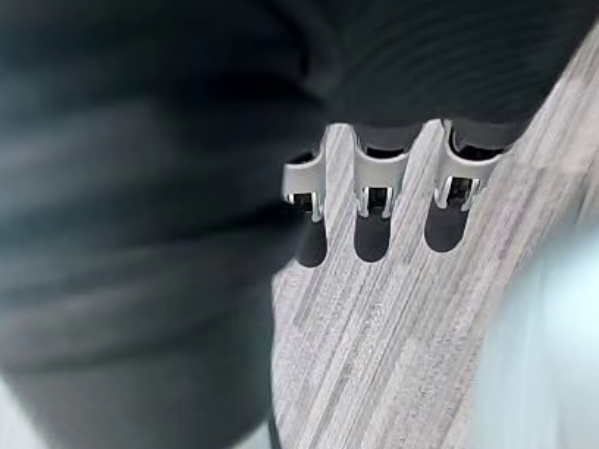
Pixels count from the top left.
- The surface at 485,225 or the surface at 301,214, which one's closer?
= surface at 301,214
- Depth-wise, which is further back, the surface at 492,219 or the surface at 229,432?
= surface at 492,219
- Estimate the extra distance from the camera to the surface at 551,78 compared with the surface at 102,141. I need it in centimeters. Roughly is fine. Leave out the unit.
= 4
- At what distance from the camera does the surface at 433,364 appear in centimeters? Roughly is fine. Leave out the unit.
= 59
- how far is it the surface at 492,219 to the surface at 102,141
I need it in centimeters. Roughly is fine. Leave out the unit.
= 61
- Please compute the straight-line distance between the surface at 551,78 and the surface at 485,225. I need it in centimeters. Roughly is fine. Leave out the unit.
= 55
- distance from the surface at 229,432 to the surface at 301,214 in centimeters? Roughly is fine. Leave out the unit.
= 3
